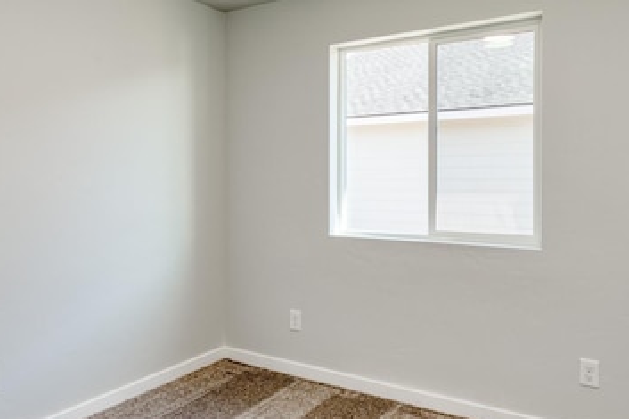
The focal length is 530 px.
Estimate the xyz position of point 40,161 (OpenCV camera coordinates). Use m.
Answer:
(-1.39, -0.24, 2.56)

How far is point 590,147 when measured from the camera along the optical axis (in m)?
2.62

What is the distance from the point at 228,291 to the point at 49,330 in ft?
4.60

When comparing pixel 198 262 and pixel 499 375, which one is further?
pixel 198 262

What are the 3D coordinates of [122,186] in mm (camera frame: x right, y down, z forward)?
(-1133, -139, 3018)

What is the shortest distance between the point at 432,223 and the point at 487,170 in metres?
0.43

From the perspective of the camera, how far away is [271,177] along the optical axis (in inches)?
141

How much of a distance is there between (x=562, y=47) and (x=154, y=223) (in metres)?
2.46

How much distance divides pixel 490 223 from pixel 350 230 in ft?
2.88

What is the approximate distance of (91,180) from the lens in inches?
112

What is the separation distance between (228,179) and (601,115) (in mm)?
2324

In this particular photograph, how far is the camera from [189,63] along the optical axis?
3.47 meters

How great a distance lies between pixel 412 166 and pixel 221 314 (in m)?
1.75

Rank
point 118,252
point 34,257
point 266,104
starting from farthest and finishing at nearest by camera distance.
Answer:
point 266,104
point 118,252
point 34,257

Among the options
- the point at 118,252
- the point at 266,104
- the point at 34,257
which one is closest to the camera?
the point at 34,257

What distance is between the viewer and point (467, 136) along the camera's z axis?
3.00 meters

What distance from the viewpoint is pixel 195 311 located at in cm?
361

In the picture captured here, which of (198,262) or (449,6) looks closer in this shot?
(449,6)

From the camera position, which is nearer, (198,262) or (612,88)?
(612,88)

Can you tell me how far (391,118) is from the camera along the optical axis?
3269 mm

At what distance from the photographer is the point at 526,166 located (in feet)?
9.35

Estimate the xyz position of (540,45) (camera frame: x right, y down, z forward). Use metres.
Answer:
(1.14, -0.84, 2.73)

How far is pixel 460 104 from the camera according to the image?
3.01 metres
